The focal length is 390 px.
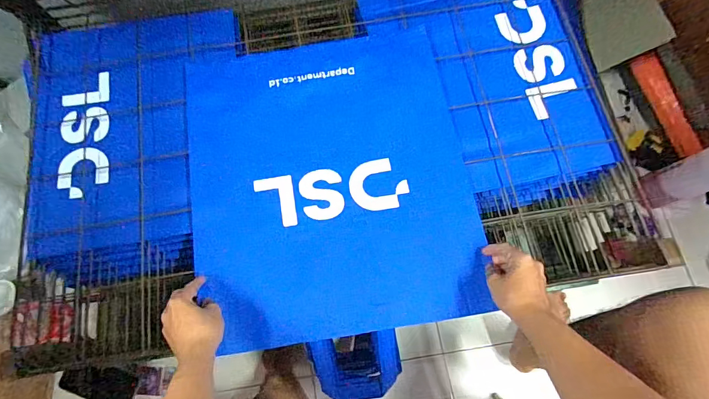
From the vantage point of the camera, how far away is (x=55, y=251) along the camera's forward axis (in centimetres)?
65.3

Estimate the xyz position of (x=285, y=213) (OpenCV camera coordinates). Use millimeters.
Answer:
(-113, 22, 621)

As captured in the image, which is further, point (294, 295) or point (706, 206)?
point (706, 206)

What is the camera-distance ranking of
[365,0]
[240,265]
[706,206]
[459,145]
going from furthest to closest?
[706,206]
[365,0]
[459,145]
[240,265]

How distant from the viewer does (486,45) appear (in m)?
0.743

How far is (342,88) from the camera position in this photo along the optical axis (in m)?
0.701

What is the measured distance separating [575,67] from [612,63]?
486 millimetres

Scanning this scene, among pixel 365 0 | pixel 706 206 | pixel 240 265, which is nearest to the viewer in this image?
pixel 240 265

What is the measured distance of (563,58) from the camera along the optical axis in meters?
0.734

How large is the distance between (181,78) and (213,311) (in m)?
0.447

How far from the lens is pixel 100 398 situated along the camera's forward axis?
31.51 inches

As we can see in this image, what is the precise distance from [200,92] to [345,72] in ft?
0.856

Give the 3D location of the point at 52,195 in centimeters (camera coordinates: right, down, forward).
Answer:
(-52.7, -0.7, 64.2)

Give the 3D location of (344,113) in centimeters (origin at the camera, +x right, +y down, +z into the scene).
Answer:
(-2.0, -15.4, 69.0)

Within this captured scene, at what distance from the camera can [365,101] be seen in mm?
700

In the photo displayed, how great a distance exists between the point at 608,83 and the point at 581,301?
0.604 m

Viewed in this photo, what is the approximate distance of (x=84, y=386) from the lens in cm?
78.0

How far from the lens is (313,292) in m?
0.601

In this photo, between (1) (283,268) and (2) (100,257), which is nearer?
(1) (283,268)

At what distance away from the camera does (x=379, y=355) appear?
592mm

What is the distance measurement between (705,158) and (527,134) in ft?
1.552

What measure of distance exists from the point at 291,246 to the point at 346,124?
0.236m

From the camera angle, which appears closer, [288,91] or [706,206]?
[288,91]
